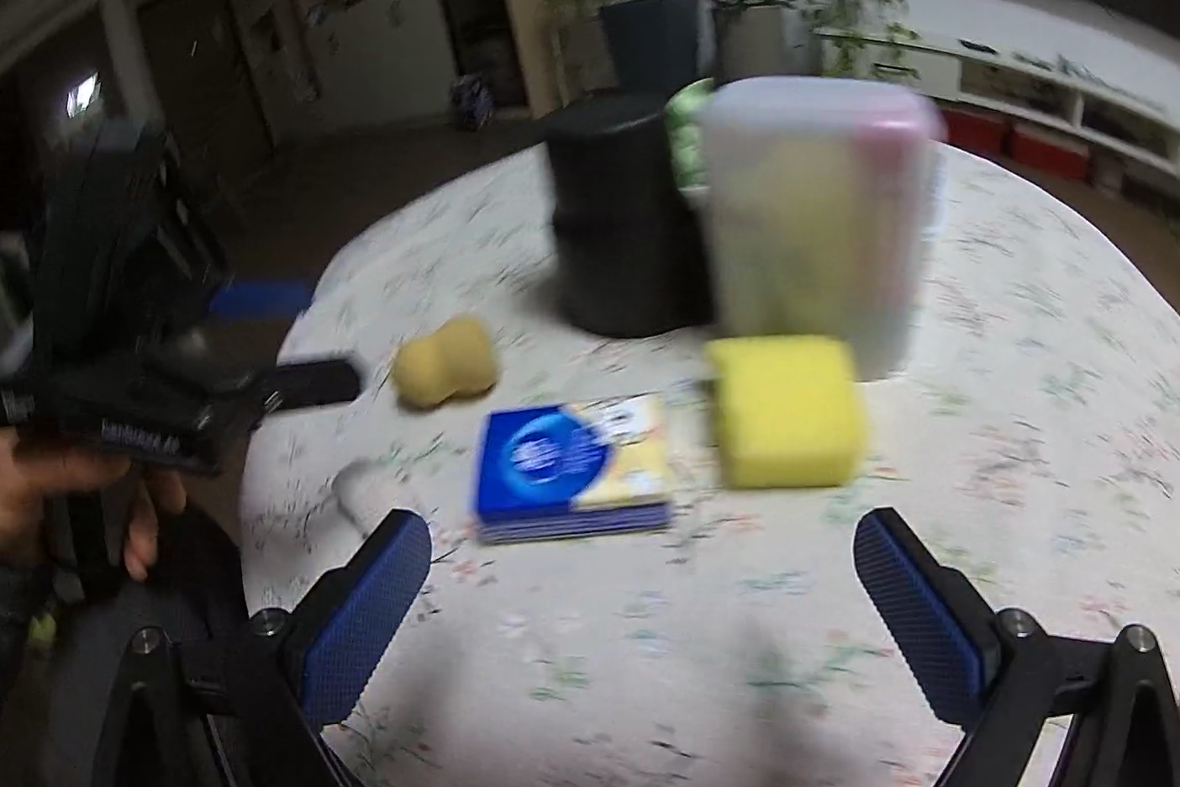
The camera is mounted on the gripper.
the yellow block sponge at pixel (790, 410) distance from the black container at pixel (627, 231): 0.114 m
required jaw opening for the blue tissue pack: 0.072 m
